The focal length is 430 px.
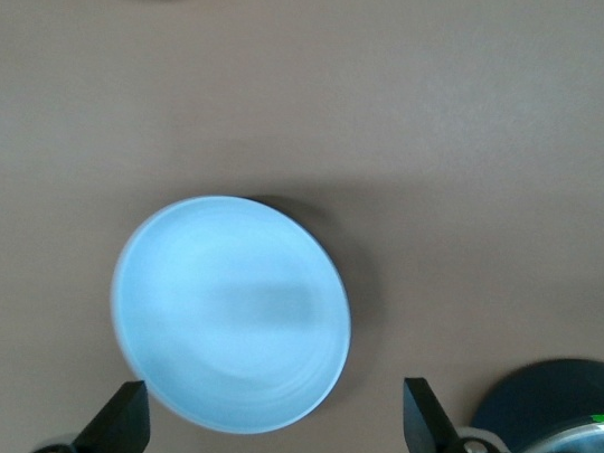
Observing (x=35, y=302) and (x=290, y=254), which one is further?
(x=35, y=302)

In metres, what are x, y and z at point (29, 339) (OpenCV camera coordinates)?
(-0.265, 0.110, 0.419)

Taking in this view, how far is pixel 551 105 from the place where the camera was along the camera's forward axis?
297mm

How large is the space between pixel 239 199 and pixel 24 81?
0.224 meters

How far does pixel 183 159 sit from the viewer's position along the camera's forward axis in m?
0.358

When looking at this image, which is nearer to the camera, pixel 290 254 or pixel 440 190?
pixel 440 190

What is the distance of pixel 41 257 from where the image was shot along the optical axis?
40.1 centimetres

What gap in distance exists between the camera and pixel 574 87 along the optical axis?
0.959ft

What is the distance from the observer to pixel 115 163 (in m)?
0.371

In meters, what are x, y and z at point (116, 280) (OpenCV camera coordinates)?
(-0.157, 0.046, 0.367)

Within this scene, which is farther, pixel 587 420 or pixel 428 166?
pixel 428 166

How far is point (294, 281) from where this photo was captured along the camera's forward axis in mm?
350

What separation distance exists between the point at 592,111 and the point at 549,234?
0.088 metres

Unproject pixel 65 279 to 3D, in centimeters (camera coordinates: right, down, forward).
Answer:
(-22.0, 4.9, 40.0)

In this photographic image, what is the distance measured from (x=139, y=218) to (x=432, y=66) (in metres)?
0.266

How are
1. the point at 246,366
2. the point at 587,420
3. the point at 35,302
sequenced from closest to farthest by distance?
the point at 587,420 → the point at 246,366 → the point at 35,302

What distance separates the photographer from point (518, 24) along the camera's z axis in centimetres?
29.3

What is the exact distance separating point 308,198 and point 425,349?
15.2cm

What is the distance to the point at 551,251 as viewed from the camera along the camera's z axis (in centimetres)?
31.2

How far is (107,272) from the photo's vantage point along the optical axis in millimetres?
390

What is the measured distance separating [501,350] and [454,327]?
0.039 m

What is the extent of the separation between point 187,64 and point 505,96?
0.240m

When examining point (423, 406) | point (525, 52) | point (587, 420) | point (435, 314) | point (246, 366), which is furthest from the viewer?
point (246, 366)
